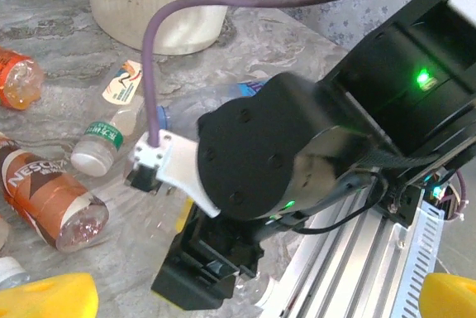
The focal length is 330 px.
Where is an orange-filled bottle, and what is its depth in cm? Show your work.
Position in the image: (68, 216)
Opposite edges: (19, 213), (59, 165)
Apparent size = sqrt((59 - 19)^2 + (213 - 165)^2) = 62 px
True size: about 5.5 cm
Distance = focal length * true size / apparent size = 330 * 5.5 / 62 = 29.3 cm
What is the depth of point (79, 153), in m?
0.331
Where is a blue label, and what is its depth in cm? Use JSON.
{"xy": [245, 90], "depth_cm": 41.9}
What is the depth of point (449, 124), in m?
0.167
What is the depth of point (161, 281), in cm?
24.1
